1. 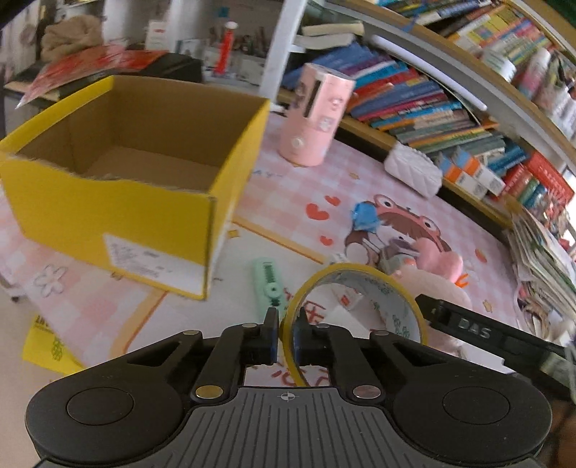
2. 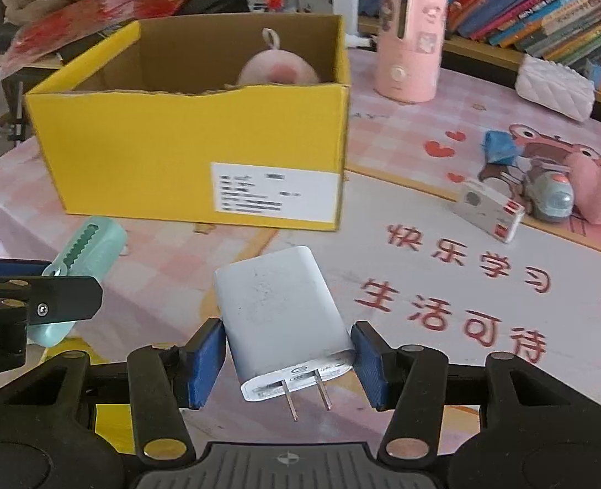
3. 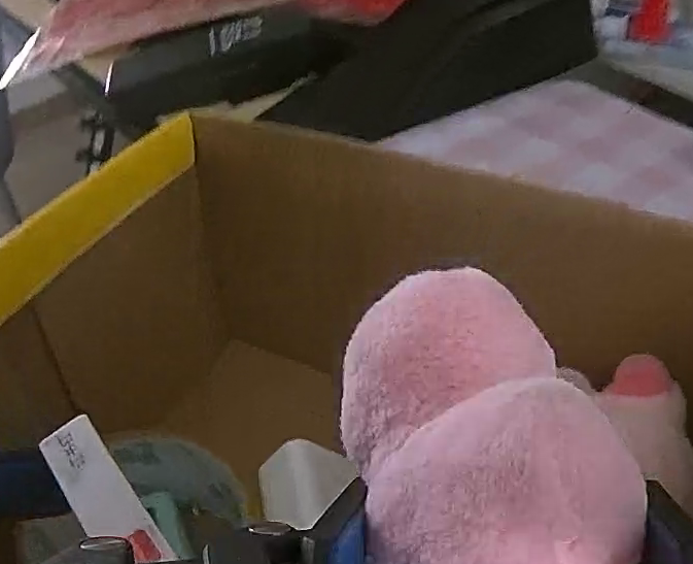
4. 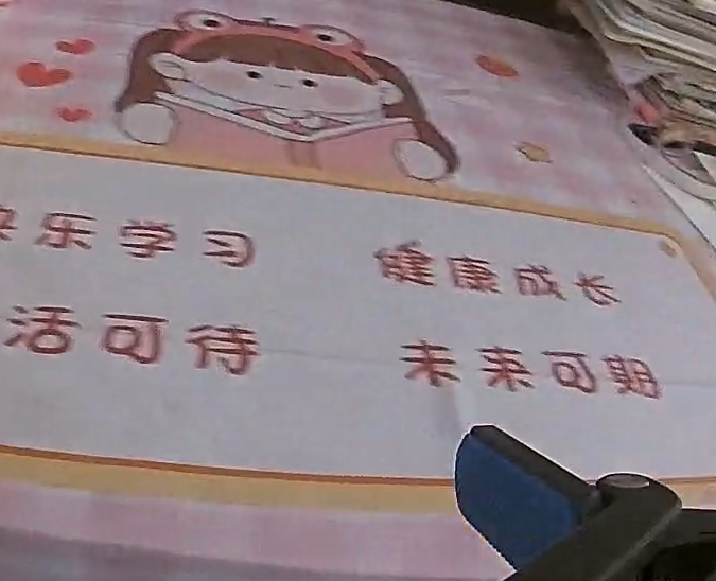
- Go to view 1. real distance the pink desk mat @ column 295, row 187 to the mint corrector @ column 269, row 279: 7.1 in
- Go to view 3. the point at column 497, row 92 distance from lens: 22.6 in
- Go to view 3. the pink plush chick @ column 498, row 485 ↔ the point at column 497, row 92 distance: 20.1 in
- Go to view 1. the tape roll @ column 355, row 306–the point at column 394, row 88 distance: 20.7 in
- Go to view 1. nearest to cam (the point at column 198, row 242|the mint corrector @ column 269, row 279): the point at column 198, row 242
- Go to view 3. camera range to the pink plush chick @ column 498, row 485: 4.1 in
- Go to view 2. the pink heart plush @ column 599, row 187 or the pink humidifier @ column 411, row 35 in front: the pink heart plush
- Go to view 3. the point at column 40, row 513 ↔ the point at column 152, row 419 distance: 5.6 in
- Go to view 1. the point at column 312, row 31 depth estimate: 18.1 in
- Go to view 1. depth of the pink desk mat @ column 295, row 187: 15.0 in
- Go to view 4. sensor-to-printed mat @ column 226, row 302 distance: 12.9 in
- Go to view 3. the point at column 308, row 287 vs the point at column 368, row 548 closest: the point at column 368, row 548
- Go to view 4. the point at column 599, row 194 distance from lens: 19.6 in
